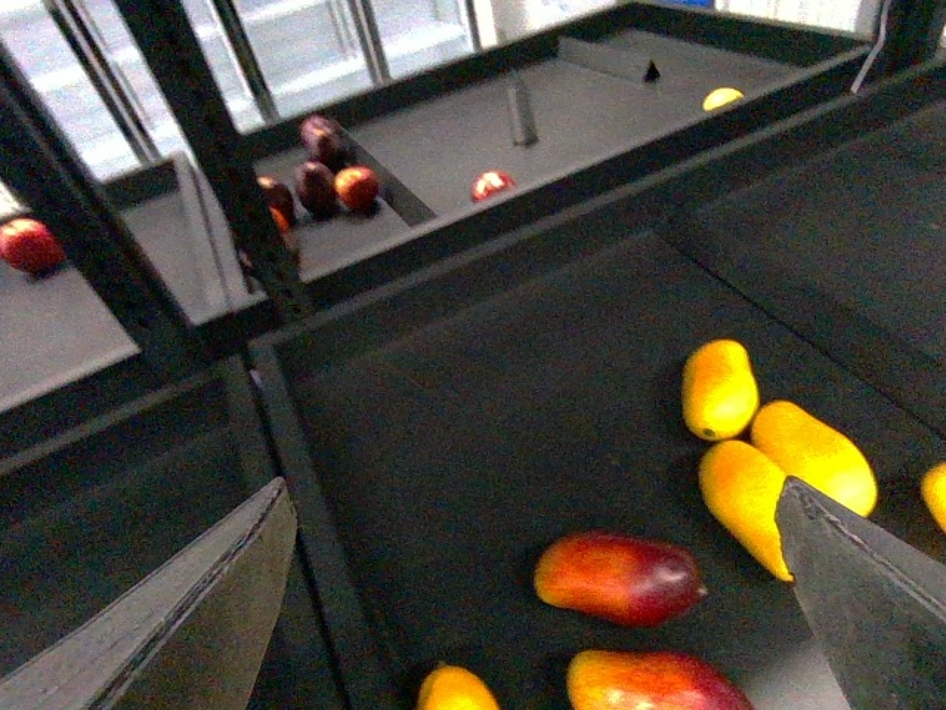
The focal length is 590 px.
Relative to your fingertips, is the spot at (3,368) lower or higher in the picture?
higher

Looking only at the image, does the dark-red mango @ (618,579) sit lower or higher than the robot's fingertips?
lower

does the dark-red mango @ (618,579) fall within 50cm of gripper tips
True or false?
true

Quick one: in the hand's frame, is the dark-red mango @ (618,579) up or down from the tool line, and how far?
27.4cm down

